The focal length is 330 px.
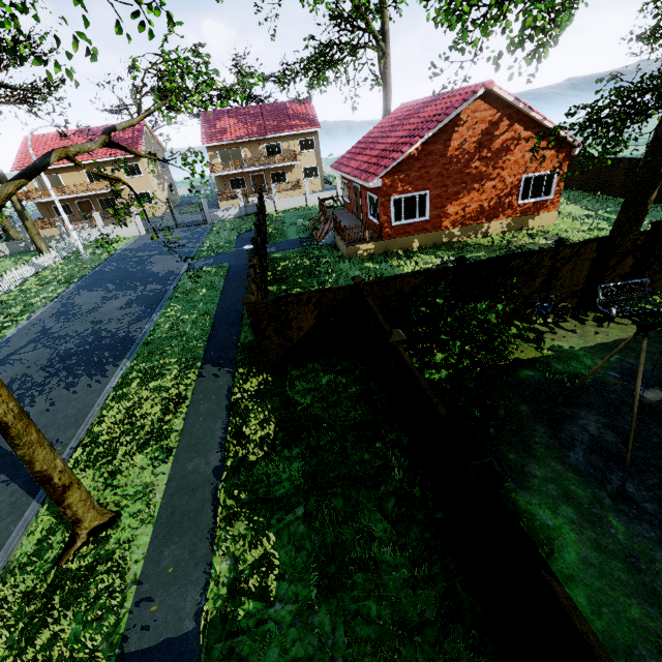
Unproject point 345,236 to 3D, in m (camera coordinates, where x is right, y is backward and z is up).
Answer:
(0.77, -17.00, 4.86)

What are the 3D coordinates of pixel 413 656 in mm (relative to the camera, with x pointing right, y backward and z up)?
(1059, -4262, -4188)

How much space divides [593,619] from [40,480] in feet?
28.0

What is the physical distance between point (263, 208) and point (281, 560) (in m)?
25.9

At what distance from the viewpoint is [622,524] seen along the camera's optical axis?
529cm

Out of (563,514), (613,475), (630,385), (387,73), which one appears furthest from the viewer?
(387,73)

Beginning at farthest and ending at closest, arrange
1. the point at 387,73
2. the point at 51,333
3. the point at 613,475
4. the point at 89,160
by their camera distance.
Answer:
1. the point at 89,160
2. the point at 387,73
3. the point at 51,333
4. the point at 613,475

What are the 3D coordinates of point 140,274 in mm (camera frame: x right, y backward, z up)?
(-12000, -20812, 3545)

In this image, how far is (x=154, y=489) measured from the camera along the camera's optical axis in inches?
280

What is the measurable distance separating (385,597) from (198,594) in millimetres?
3002

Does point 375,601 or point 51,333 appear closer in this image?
point 375,601

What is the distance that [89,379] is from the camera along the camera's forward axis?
11.4m

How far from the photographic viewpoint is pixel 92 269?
75.8 feet

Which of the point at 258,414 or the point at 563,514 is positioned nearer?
the point at 563,514

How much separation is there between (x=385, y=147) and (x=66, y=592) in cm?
2004

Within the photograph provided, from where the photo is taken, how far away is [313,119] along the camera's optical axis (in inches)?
1532

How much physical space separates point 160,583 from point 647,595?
23.8 feet

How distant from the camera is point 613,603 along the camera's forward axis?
447 centimetres

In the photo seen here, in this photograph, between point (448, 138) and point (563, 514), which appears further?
point (448, 138)

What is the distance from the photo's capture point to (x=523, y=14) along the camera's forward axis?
1014 cm

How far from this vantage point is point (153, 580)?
18.4ft

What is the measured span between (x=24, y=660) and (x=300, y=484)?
4.67 m

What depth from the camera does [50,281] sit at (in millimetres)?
21750
